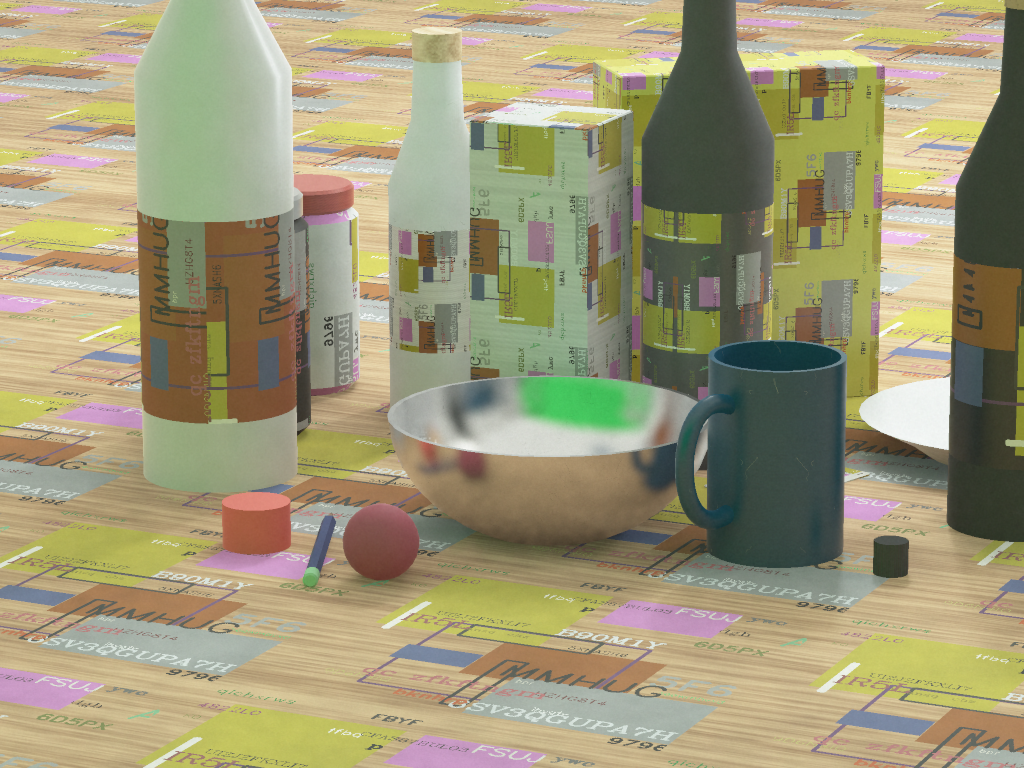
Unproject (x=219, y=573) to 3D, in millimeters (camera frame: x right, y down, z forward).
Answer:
(-153, 99, 2035)

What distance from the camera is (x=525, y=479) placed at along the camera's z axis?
6.649 ft

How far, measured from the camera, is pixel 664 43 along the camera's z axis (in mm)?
3752

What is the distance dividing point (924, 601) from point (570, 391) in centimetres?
29.0

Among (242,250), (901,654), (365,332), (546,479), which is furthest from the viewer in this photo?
(365,332)

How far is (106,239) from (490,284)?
2.342ft

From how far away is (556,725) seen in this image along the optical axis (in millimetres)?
1798

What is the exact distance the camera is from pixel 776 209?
2.357 meters

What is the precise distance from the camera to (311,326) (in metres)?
2.386

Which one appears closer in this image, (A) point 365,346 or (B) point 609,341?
(B) point 609,341

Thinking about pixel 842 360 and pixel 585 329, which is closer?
pixel 842 360

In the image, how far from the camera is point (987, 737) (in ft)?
5.844

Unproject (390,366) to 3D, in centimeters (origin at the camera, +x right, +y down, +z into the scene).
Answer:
(-7.4, -1.1, 236.7)

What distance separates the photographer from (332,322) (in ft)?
7.842

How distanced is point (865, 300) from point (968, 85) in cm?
116.8

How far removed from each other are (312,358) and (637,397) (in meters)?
0.291

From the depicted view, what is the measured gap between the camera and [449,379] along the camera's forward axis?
2.345 meters
